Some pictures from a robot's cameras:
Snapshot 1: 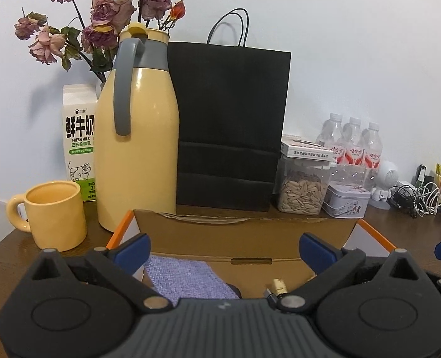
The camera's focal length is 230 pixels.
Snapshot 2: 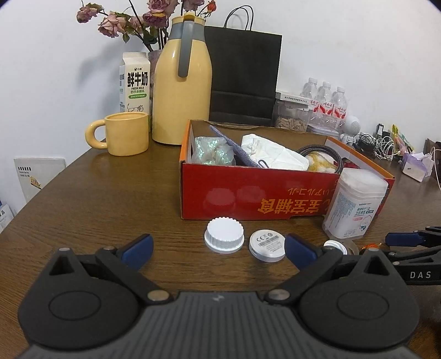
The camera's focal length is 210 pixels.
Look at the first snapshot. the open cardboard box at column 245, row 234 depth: 0.295 m.
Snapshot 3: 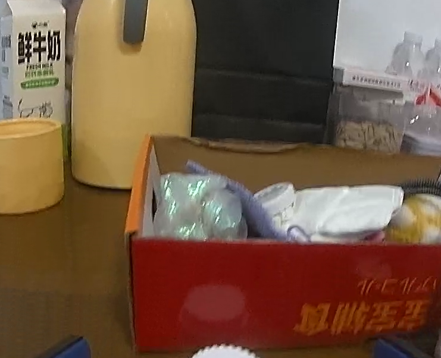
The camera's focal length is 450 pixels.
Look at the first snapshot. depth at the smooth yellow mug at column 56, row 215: 0.250 m.
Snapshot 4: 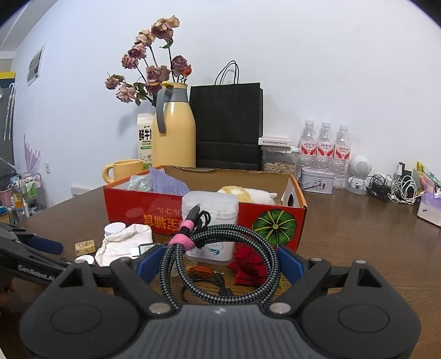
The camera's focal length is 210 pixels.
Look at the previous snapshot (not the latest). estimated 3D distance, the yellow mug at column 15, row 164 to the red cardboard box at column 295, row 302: 0.287 m.
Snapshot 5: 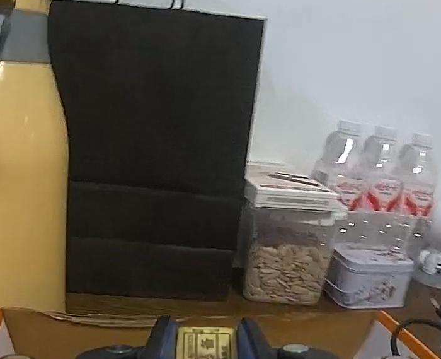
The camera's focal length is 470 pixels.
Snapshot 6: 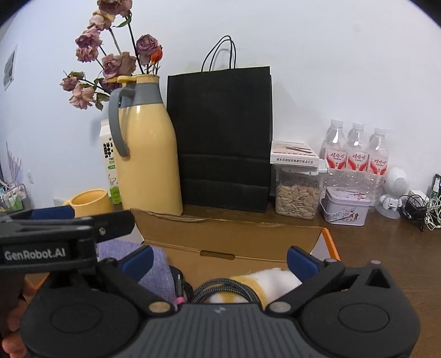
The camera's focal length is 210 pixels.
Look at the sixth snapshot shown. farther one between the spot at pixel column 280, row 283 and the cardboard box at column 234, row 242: The cardboard box at column 234, row 242.
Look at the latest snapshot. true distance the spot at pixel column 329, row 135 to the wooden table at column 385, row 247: 0.299 m.
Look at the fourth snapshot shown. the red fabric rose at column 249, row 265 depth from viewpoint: 0.208 m.
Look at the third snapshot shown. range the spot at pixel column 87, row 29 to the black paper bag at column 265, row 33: 0.247 m.
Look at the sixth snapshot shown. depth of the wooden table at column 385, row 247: 0.308 m.
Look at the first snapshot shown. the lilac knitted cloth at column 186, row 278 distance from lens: 0.186 m.
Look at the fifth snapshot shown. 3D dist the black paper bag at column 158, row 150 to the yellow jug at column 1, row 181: 0.200 m.
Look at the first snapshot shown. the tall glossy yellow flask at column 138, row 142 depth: 0.296 m.
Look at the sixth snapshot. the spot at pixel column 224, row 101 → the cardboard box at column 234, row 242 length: 0.293 m.
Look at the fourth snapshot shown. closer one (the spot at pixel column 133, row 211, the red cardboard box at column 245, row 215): The red cardboard box at column 245, row 215.
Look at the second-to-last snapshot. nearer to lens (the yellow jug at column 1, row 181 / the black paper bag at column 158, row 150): The yellow jug.
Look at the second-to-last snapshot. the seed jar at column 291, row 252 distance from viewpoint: 0.539 m.
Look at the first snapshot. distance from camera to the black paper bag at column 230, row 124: 0.436 m.
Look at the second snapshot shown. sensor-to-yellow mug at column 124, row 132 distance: 0.361 m.
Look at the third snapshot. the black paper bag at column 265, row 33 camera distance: 0.576 m.
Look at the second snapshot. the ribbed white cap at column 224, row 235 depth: 0.194 m.
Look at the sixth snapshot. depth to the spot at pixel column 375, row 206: 0.446 m.
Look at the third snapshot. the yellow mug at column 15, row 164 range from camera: 0.379 m.
